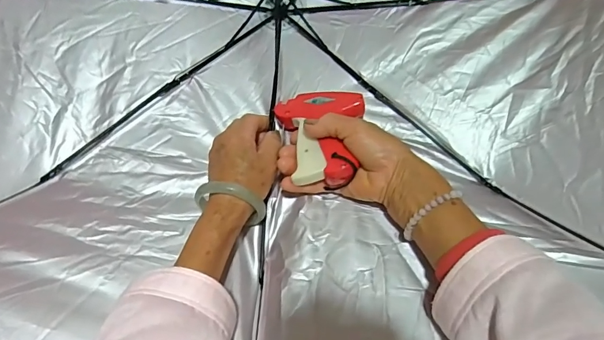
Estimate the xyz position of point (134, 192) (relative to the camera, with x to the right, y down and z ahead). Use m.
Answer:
(-0.179, 0.024, 0.413)

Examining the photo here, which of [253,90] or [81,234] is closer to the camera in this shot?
[81,234]

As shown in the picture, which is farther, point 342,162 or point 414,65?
point 414,65

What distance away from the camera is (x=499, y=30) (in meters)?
0.438

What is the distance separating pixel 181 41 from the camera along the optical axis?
48.0cm

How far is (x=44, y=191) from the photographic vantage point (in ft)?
1.324

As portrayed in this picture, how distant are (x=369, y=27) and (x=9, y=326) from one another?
18.46 inches

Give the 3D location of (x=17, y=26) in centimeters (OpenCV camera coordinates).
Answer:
(-32.6, -16.4, 44.2)

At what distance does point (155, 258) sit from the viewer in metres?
0.374

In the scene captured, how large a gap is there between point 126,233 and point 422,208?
0.284 metres

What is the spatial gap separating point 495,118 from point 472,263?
194 millimetres

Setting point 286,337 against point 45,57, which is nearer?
point 286,337

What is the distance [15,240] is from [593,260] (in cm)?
51.4

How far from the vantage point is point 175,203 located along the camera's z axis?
16.17 inches

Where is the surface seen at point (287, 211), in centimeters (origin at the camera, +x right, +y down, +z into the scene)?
(-1.5, 4.3, 40.4)

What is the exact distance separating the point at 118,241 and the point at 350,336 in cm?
23.7

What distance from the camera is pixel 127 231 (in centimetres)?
38.5

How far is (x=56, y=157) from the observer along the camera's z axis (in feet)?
1.381

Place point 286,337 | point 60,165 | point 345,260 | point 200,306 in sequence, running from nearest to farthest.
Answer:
point 200,306 < point 286,337 < point 345,260 < point 60,165

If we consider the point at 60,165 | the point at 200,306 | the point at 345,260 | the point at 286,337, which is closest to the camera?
the point at 200,306

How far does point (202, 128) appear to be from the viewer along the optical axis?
45.1 centimetres

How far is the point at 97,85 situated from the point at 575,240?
517 mm

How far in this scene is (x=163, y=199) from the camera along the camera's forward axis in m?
0.412
